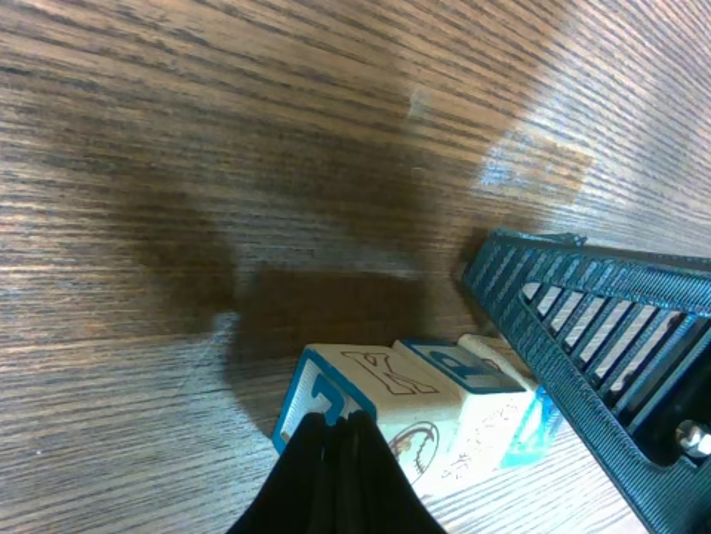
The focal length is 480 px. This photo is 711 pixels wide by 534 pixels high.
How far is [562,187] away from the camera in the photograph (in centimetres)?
16.5

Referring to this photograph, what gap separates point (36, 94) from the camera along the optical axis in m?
0.070

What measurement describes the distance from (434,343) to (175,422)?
0.078 metres

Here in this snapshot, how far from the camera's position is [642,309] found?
117mm

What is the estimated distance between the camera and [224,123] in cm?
8.8

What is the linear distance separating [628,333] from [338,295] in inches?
2.83

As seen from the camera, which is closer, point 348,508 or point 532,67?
point 348,508

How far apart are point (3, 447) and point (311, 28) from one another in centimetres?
9.7

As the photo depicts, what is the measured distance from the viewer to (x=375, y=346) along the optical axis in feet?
0.438

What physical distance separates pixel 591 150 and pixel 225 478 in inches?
6.12

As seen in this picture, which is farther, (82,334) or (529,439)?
(529,439)

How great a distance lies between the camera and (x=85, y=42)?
0.233 feet

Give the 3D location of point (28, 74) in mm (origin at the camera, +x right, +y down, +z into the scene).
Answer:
(-48, -28, 68)

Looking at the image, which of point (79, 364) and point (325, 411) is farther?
point (325, 411)

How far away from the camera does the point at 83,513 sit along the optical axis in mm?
100

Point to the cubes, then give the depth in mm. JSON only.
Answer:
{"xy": [414, 408], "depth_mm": 106}

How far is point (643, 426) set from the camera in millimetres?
115

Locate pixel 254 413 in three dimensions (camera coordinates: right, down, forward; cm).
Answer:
(-2.5, 3.6, 11.9)
